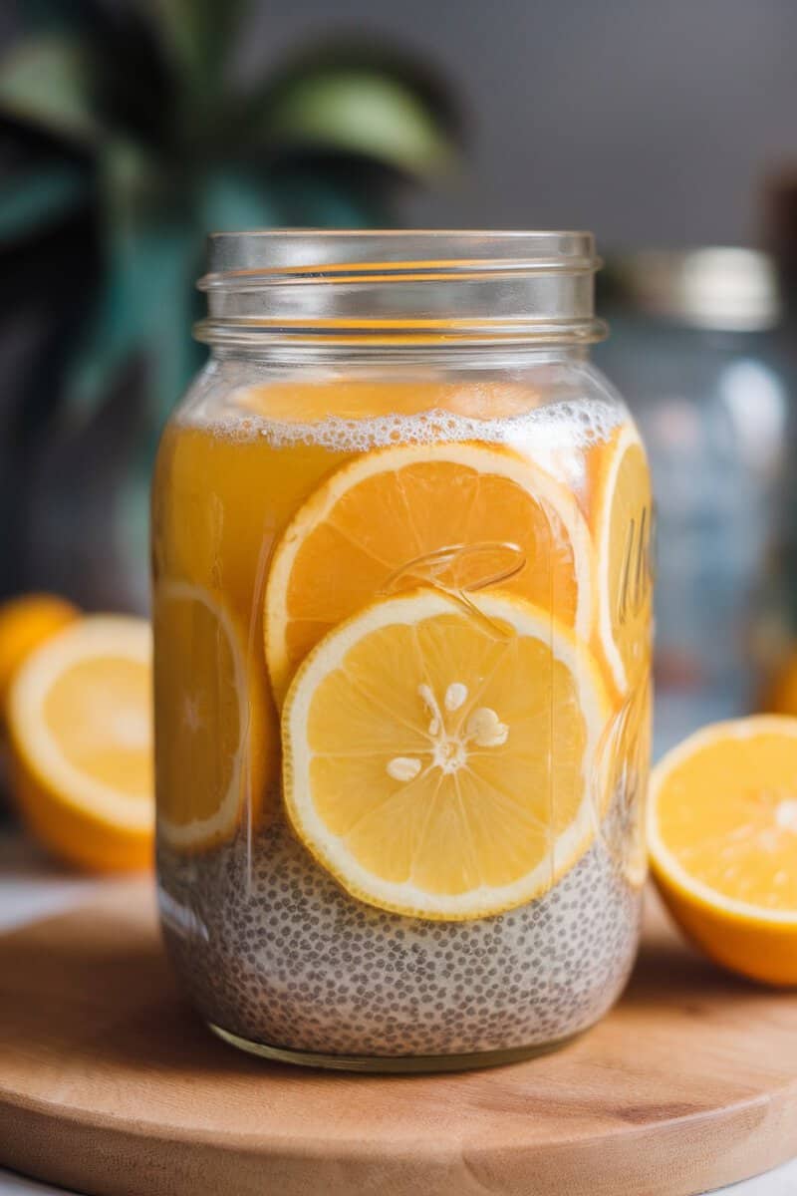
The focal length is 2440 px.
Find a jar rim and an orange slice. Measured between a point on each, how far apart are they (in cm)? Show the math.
Jar rim: pixel (400, 286), depth ≈ 40.2 cm
Orange slice: pixel (424, 542), depth ≈ 39.1 cm
Gap in the image plane ≈ 4.2 cm
Depth gap = 40.2 − 39.1 = 1.1 cm
Distance = √(gap in the image plane² + depth gap²) = √(4.2² + 1.1²) = 4.3 cm
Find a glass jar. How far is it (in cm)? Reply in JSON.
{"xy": [398, 651], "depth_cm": 39.2}
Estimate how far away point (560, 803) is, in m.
0.40
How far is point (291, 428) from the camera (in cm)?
39.8
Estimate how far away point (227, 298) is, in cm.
41.6
